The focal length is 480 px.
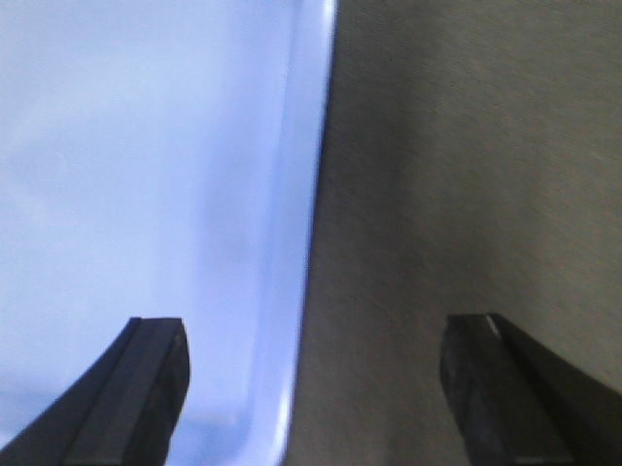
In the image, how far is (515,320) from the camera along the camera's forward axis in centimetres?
20.4

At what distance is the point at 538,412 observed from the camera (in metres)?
0.08

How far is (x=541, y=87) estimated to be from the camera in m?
0.21

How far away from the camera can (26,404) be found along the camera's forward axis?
0.24 meters

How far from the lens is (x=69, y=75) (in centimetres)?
24.8

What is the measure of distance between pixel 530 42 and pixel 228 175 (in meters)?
0.15

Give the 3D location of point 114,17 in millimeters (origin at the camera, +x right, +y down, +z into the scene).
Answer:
(-97, -99, 240)

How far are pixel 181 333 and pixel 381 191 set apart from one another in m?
0.13

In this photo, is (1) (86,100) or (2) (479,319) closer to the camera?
(2) (479,319)

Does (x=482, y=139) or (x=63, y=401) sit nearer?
(x=63, y=401)

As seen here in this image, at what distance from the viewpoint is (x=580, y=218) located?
7.99 inches

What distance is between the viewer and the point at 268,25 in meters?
0.23

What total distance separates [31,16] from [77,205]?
0.10 metres

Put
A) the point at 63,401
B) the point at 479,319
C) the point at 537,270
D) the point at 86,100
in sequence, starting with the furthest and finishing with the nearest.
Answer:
the point at 86,100, the point at 537,270, the point at 479,319, the point at 63,401

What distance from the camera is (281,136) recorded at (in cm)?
22.2

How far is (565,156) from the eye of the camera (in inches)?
8.08

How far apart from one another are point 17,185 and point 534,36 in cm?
26.4

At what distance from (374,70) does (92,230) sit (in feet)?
0.53

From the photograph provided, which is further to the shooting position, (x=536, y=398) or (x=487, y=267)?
(x=487, y=267)

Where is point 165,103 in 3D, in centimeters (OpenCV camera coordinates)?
(-7.1, -5.6, 23.7)

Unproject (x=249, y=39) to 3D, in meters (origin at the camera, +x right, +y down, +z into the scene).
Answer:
(-0.029, -0.084, 0.227)

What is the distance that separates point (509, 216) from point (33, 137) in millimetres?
241

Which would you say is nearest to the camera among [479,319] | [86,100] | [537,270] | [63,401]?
[63,401]
